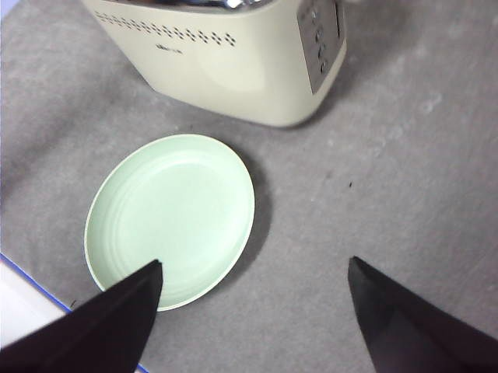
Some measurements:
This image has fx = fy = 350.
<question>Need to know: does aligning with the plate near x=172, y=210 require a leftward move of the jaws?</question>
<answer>yes</answer>
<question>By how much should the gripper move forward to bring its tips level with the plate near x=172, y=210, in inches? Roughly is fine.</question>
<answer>10 in</answer>
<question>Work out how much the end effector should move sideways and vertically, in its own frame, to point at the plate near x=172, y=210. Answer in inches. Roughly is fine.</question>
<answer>left 4 in / down 4 in</answer>
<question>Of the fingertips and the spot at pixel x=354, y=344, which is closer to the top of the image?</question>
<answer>the fingertips</answer>
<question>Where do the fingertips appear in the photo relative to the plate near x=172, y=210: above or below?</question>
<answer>below</answer>
